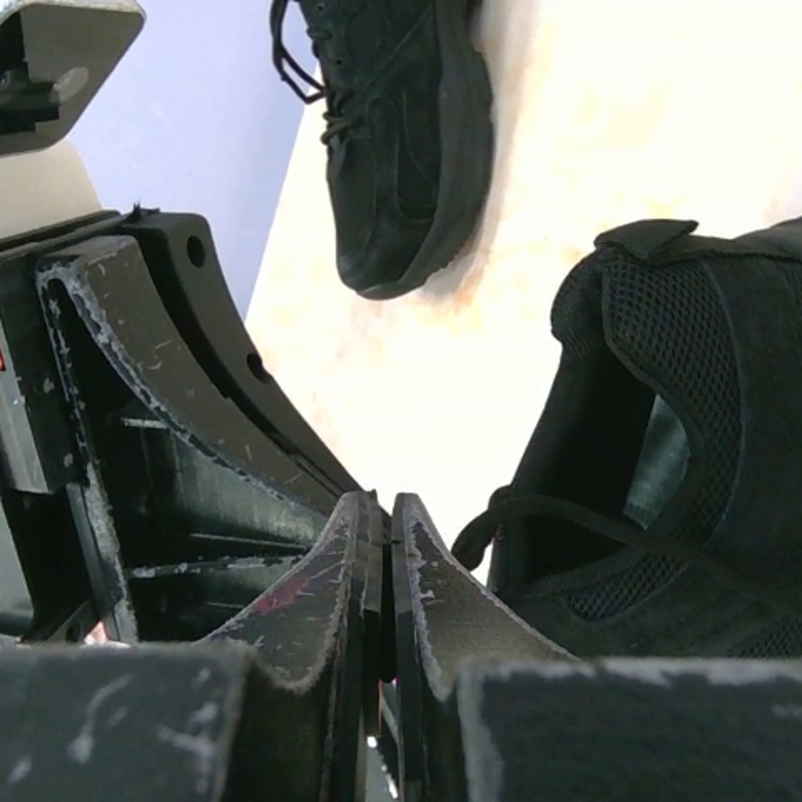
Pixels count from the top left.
(1) Forward distance along the tool axis, fingertips to the shoe at <403, 87>?
Solution: ~0.295 m
(2) Are the gripper and the shoe at <403, 87> aligned to within 0.03 m?
Solution: no
